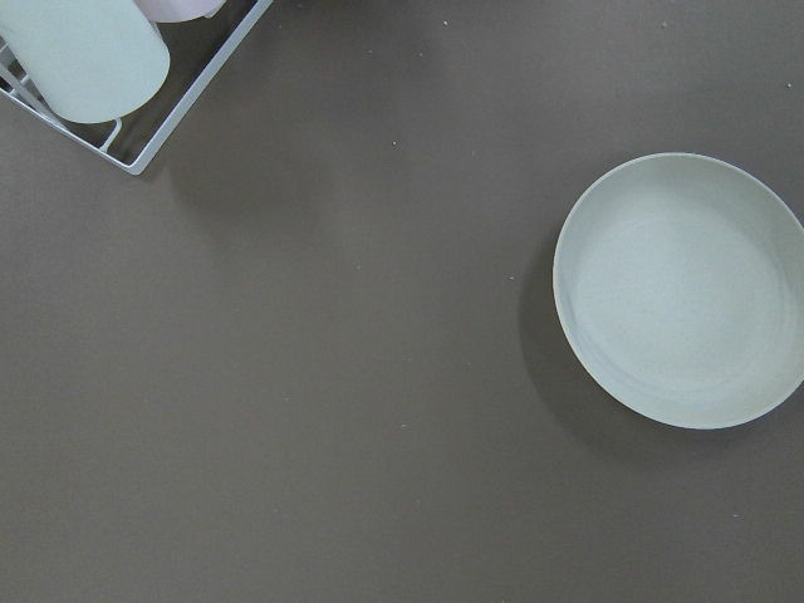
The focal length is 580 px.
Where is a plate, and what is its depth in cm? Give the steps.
Position in the image: (680, 263)
Endpoints: (678, 153), (678, 425)
Span in the image = 425 - 153 = 272 px
Actual span ~ 19.7 cm
Distance = focal length * actual span / span in the image = 580 * 19.7 / 272 = 42.0 cm
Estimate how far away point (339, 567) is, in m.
0.383
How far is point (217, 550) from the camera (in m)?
0.378
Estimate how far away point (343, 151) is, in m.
0.434
